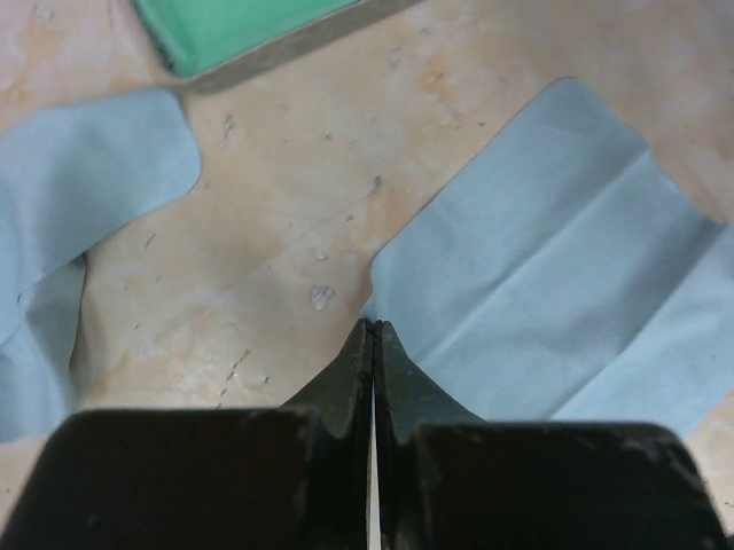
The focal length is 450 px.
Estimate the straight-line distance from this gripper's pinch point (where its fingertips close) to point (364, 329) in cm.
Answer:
1.0

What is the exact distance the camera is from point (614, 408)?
0.164 metres

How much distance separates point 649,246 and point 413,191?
8.7 centimetres

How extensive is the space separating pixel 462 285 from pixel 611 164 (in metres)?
0.067

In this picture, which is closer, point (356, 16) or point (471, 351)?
point (356, 16)

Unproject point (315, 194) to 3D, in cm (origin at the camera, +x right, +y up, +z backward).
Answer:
(-1.9, 2.8, -15.3)

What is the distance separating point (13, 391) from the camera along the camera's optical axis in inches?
6.18

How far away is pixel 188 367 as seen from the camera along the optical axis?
159mm

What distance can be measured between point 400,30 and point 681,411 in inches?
6.71

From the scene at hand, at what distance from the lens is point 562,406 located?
16.3 cm

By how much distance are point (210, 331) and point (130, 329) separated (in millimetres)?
28

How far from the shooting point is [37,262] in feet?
0.431

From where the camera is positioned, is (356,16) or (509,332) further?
(509,332)

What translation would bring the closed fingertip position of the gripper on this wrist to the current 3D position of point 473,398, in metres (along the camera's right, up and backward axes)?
(0.035, -0.025, -0.013)

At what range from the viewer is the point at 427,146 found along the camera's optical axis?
0.153 metres

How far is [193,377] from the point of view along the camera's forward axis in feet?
0.522

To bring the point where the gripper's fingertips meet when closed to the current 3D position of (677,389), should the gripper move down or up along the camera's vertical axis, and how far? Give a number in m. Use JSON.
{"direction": "down", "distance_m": 0.023}

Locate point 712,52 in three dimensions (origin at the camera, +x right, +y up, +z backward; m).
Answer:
(0.116, 0.077, -0.152)

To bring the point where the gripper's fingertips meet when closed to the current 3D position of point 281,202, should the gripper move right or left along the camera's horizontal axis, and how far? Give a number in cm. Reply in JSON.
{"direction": "left", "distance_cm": 3.2}

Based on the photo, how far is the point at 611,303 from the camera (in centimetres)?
16.0

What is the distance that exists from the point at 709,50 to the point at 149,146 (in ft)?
0.628

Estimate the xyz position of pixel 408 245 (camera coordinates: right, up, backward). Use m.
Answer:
(0.012, 0.010, -0.156)

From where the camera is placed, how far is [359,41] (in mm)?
149

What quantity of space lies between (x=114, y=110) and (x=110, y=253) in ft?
0.157
